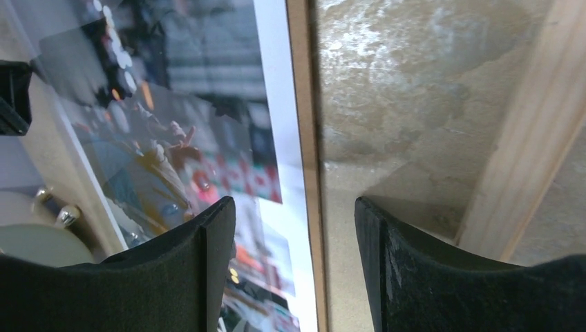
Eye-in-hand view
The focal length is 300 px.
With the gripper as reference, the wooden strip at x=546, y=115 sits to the right.
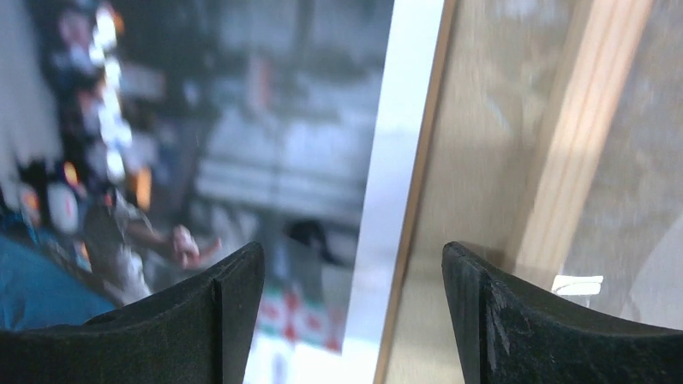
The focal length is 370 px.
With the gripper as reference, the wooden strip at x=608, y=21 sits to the right.
